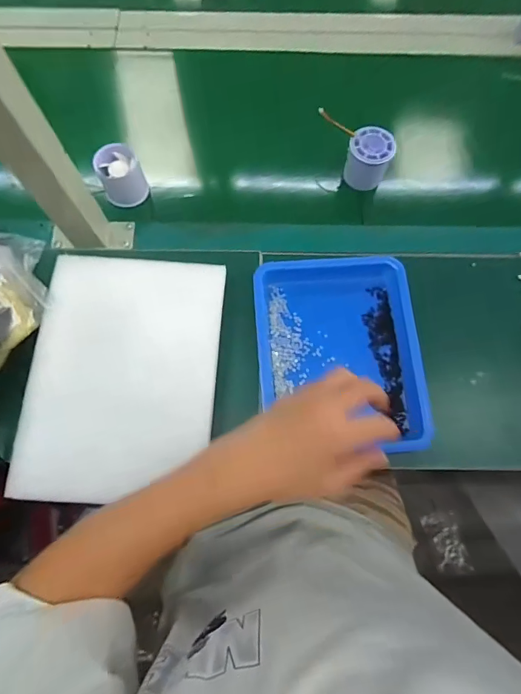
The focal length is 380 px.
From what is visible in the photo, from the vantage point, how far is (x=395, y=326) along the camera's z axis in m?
0.430

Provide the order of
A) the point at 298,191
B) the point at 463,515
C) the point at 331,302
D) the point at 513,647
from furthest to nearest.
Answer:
the point at 463,515 → the point at 513,647 → the point at 298,191 → the point at 331,302

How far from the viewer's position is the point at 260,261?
18.09 inches

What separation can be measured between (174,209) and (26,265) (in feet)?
0.706

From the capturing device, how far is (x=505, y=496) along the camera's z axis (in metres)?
1.087

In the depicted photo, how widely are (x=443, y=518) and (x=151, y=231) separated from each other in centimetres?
109.8

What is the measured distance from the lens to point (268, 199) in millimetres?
539

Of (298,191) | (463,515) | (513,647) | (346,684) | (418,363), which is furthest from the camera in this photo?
(463,515)

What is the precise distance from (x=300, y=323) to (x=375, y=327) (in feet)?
0.282

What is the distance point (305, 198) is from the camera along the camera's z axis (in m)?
0.526

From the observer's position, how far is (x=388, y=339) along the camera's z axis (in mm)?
433

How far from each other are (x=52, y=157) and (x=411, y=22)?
65.4 centimetres

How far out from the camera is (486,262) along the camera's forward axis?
1.524ft

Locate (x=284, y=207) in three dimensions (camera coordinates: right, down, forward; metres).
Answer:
(0.034, -0.199, 0.538)

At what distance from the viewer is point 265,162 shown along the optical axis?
28.16 inches

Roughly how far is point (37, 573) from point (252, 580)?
0.173m

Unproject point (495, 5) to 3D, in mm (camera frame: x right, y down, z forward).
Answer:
(586, -853, 941)

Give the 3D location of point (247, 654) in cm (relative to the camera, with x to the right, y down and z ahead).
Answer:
(-0.8, 18.9, 23.1)

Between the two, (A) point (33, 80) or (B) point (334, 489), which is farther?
(A) point (33, 80)

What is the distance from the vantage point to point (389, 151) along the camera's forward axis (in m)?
0.462

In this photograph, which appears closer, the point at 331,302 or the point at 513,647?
the point at 331,302

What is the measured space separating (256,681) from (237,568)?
170 mm

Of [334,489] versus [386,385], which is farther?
[386,385]
